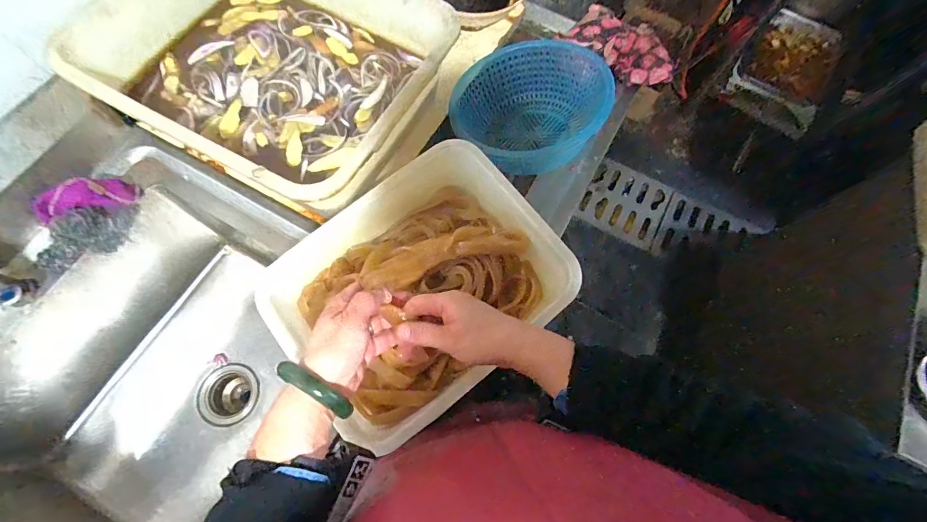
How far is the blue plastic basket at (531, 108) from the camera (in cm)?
66.8
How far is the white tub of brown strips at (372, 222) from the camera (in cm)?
51.7
